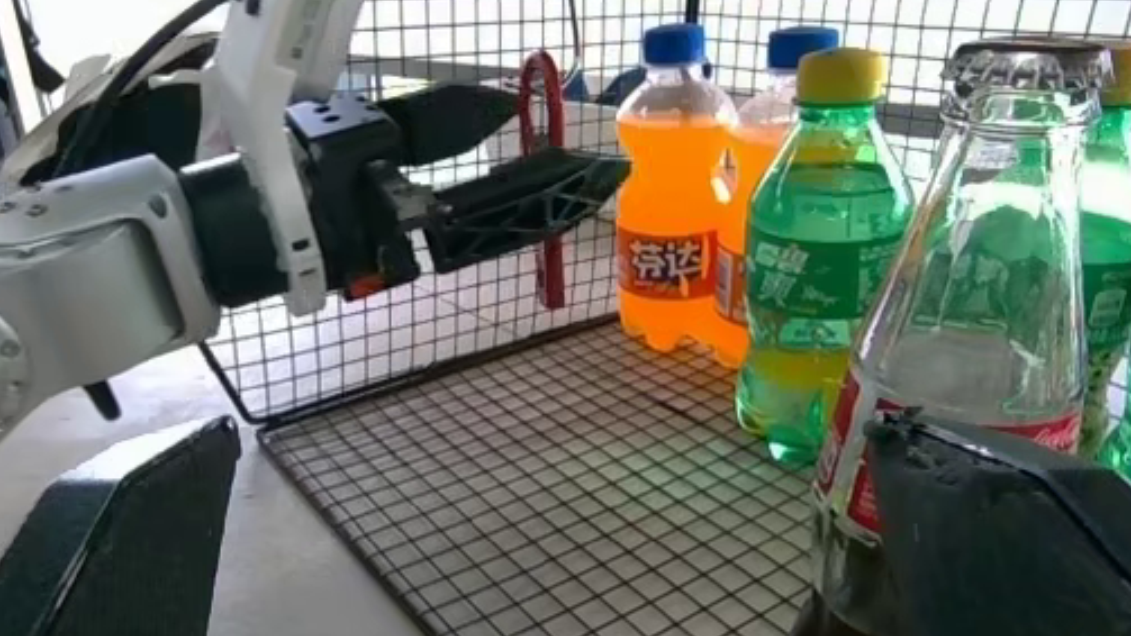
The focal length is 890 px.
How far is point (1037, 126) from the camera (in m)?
0.178
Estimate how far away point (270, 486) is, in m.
0.375
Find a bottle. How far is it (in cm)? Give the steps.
Position in the image: (828, 216)
Edges: (751, 432), (883, 59)
Size in pixels = √((883 - 751)² + (432 - 59)²) = 396 px
True size ≈ 15.1 cm
Depth = focal length × true size / size in pixels = 890 × 15.1 / 396 = 33.9 cm
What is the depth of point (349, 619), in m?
0.300
